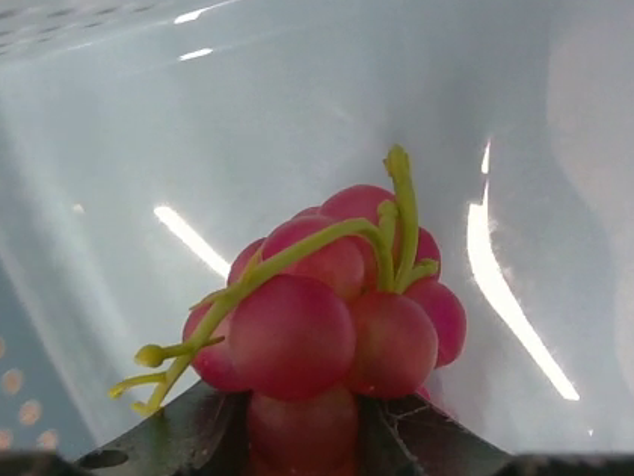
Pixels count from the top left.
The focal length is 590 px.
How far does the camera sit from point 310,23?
5.9 inches

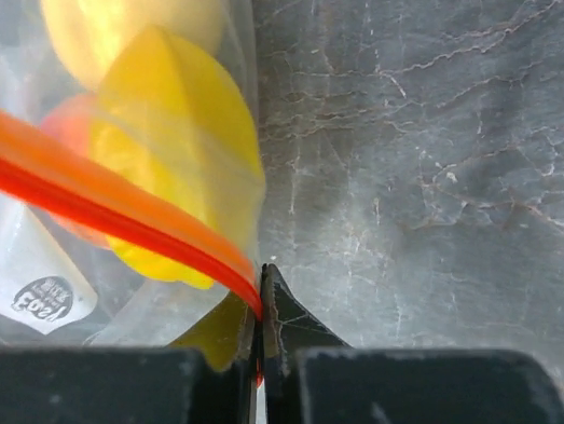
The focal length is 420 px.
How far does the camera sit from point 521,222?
6.2 inches

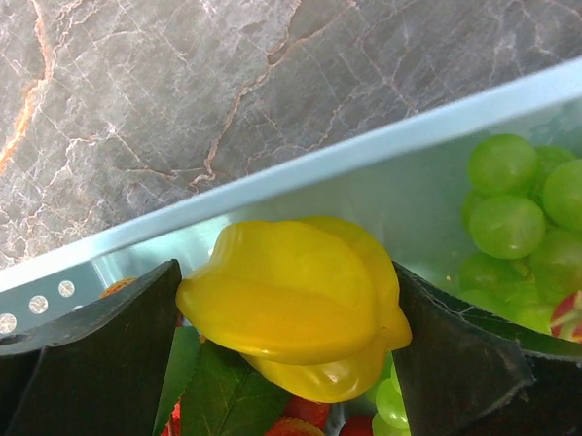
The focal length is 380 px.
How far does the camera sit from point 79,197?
7.7 inches

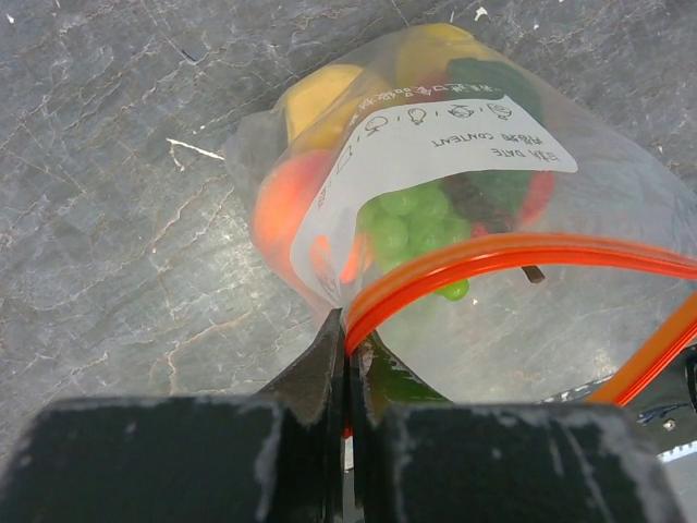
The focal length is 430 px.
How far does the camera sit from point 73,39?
11.5 inches

